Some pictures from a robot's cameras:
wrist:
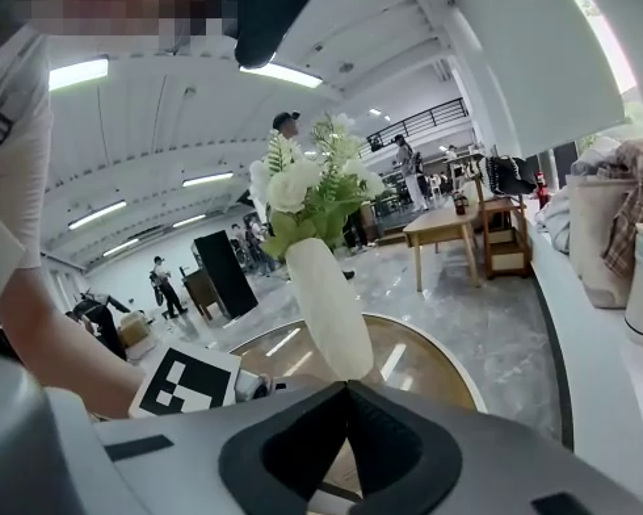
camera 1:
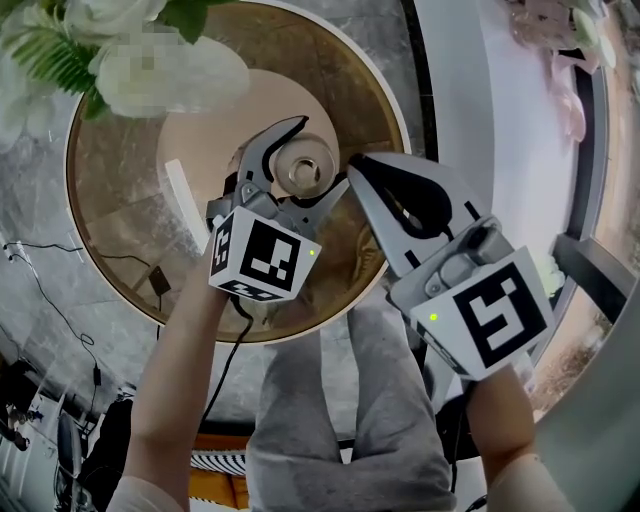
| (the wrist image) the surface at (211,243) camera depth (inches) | 92 |
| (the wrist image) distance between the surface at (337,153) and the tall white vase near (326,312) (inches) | 7 |
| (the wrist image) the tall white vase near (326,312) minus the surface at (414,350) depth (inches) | -2 |
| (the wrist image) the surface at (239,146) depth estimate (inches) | 158 |
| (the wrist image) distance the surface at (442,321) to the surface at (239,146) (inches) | 190 |
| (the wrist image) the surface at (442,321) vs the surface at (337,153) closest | surface at (337,153) |
